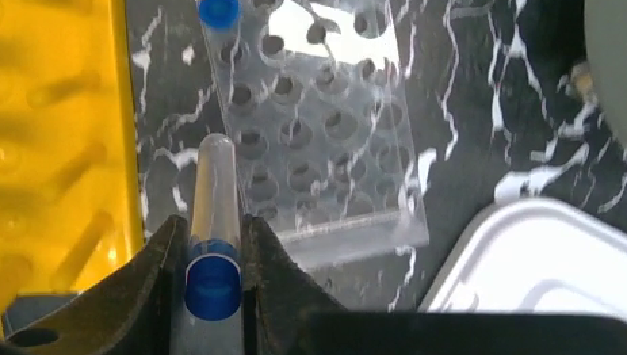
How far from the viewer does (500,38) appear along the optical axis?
27.7 centimetres

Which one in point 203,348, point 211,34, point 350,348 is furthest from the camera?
point 203,348

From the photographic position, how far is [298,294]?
0.092 meters

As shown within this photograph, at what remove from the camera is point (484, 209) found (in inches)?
11.62

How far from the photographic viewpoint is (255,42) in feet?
0.847

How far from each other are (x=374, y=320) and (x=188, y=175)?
24.6cm

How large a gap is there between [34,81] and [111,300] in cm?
18.7

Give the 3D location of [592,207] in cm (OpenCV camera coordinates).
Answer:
(13.5, 1.5, 30.3)

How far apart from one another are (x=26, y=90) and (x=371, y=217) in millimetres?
164

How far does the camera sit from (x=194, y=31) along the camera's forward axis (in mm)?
258

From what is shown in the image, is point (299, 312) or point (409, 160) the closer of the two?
point (299, 312)

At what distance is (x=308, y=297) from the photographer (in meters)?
0.092

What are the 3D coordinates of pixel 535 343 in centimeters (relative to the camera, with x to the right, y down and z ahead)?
(1.3, 0.9, 3.5)

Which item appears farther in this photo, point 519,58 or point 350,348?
point 519,58

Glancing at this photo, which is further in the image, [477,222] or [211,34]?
[477,222]

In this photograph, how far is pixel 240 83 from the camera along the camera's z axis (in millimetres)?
261

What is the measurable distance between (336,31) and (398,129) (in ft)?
0.177

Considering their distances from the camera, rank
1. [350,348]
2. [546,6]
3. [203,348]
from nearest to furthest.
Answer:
[350,348], [546,6], [203,348]

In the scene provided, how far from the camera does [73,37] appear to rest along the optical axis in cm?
23.8

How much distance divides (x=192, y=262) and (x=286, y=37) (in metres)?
0.156

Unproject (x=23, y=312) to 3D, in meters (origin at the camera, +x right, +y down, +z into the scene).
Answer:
(-0.145, 0.068, 0.280)

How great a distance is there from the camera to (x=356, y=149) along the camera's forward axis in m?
0.273
